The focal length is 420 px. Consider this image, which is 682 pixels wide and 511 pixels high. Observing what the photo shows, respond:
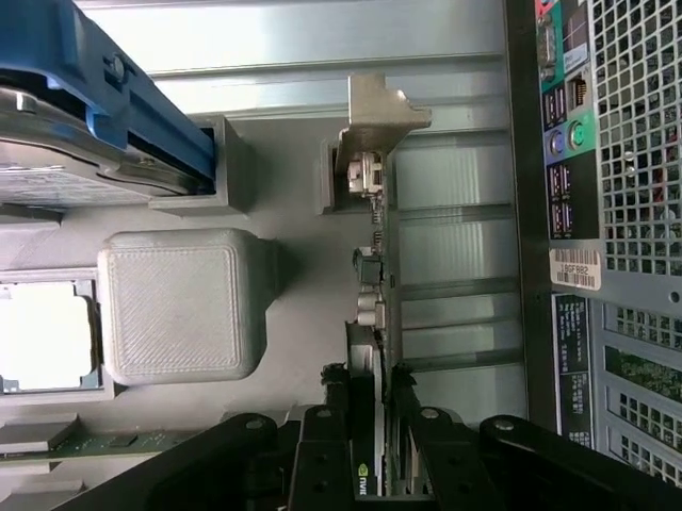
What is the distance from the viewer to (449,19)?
0.215 metres

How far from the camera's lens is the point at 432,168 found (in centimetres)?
21.9

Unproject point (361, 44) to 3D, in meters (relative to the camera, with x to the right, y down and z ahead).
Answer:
(0.011, -0.112, 0.215)

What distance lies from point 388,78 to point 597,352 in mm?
174

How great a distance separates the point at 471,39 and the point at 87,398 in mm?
261

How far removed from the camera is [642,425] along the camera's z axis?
0.179 meters

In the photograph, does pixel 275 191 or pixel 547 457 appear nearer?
pixel 547 457

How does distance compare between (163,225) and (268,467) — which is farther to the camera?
(163,225)

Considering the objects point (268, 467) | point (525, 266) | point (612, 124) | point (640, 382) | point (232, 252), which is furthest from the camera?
point (525, 266)

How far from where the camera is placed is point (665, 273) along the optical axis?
13.9cm

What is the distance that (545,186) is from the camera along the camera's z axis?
0.669 ft

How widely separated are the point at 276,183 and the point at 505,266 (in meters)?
0.127

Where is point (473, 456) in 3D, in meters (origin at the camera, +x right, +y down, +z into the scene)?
(0.027, 0.040, 0.085)

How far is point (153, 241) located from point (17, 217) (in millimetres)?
153

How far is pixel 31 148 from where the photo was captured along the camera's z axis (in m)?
0.088

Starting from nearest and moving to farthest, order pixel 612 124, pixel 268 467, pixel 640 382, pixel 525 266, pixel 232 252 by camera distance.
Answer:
pixel 232 252 → pixel 268 467 → pixel 612 124 → pixel 640 382 → pixel 525 266

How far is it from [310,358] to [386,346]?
8.2 centimetres

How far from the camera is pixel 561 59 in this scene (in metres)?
0.184

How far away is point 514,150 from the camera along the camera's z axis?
0.674ft

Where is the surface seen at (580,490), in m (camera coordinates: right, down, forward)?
(0.047, 0.045, 0.081)

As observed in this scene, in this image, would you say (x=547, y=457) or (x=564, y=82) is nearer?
(x=547, y=457)

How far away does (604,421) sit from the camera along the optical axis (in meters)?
0.203

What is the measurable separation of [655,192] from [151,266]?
0.157m
